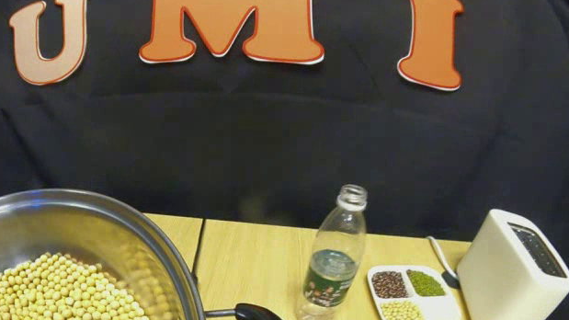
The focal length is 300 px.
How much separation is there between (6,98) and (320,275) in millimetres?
882

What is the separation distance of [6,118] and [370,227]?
1.019 meters

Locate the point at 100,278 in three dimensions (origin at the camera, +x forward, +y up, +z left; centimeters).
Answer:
(17.3, -9.1, 13.2)

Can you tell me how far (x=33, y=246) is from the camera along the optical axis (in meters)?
0.172

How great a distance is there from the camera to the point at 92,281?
0.554ft

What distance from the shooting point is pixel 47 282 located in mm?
156

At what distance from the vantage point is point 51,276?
0.161m

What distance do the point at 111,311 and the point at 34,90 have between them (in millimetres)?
768

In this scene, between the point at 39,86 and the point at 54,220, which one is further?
the point at 39,86

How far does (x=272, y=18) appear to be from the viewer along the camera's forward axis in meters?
0.549

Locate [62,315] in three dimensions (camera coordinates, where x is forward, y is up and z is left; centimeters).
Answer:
(13.5, -10.9, 14.7)

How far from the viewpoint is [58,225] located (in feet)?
0.578

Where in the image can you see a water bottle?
[334,259]

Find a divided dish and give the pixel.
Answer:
(412, 298)

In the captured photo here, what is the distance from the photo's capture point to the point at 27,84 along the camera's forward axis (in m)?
0.575

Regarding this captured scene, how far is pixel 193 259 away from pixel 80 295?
35.1 cm

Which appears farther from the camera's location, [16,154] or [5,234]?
[16,154]

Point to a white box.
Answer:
(513,278)

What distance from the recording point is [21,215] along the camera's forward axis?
0.165m
